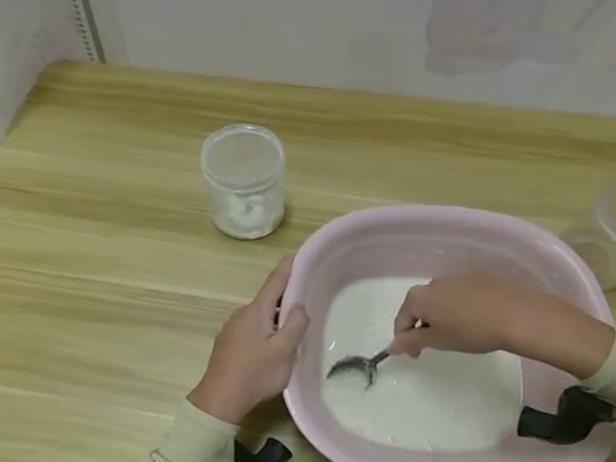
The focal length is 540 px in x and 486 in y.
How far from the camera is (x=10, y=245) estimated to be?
0.59m

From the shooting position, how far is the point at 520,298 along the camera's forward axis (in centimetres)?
40.2

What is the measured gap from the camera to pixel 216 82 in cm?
73.1

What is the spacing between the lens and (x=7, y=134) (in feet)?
2.23

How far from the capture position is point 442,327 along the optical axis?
43.3 cm

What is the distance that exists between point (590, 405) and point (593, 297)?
0.432 feet

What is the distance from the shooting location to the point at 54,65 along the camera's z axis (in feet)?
2.49

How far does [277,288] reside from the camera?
0.47m

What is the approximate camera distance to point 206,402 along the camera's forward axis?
0.41 meters

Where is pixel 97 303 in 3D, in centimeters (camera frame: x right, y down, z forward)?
(-22.4, 8.5, 55.5)

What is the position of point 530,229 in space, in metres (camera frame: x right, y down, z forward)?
(0.204, -0.001, 0.525)

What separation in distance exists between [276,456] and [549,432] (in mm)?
216

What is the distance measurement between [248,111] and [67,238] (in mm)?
286

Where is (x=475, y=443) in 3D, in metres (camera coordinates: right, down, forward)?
(0.153, 0.217, 0.502)

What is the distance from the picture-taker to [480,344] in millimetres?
412
